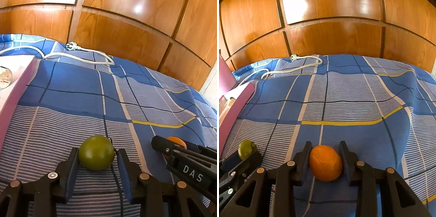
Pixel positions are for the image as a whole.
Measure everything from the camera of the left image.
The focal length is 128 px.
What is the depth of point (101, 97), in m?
0.216
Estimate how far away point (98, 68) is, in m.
0.300
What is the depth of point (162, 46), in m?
0.412
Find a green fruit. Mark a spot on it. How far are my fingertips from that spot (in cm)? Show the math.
Where the fingertips would meet: at (97, 150), depth ≈ 13.1 cm
Green fruit: at (96, 152), depth ≈ 10.3 cm
Forward = object depth - fingertip depth = 10.3 - 13.1 = -2.8 cm
Right of the fingertips ≈ -0.1 cm
Down from the fingertips ≈ -0.6 cm
Distance = sqrt(forward^2 + right^2 + down^2) = sqrt((-2.8)^2 + (-0.1)^2 + (-0.6)^2) = 2.9 cm
